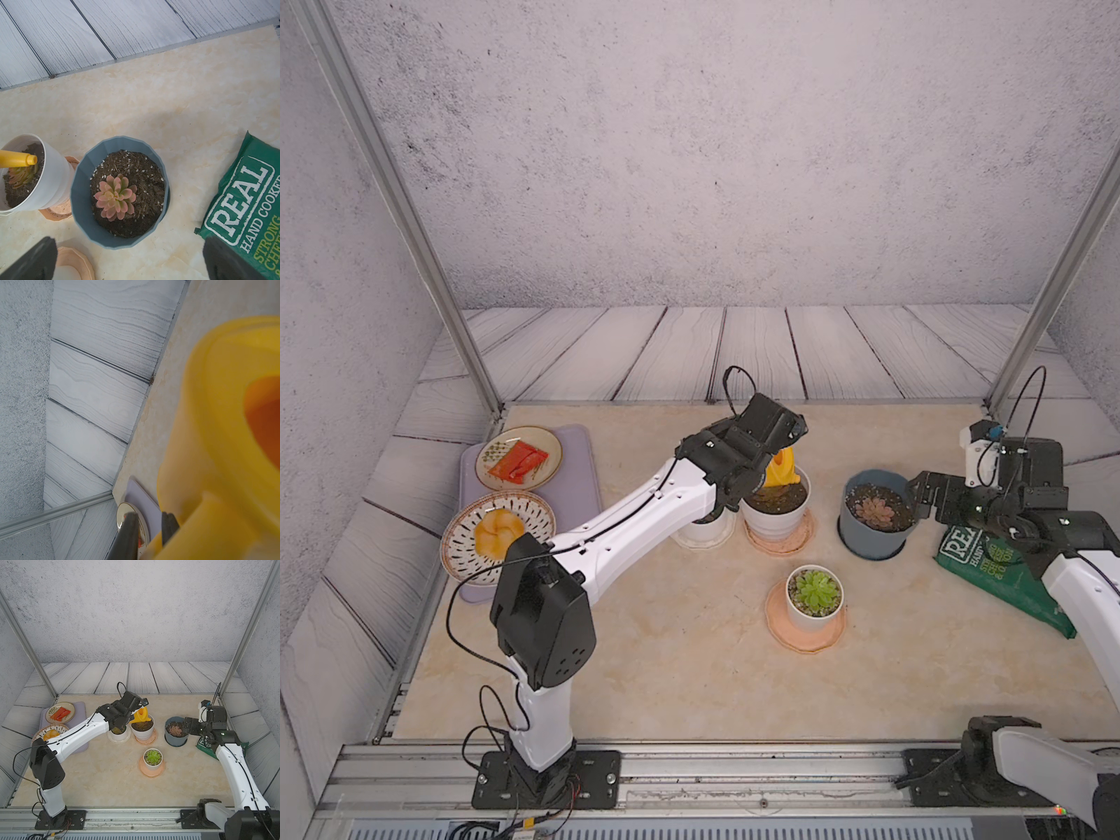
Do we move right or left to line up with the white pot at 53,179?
left
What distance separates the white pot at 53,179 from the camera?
265 mm
